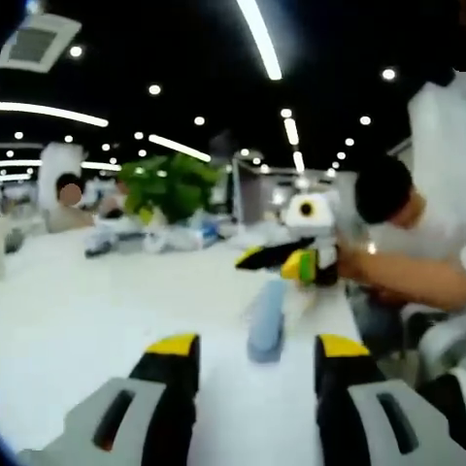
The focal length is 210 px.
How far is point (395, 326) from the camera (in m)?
0.58
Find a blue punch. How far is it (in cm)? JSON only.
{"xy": [268, 319], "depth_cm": 15.1}
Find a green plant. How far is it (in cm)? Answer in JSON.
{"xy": [175, 183], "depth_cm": 48.3}
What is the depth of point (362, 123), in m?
3.28
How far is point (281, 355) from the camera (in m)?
0.16
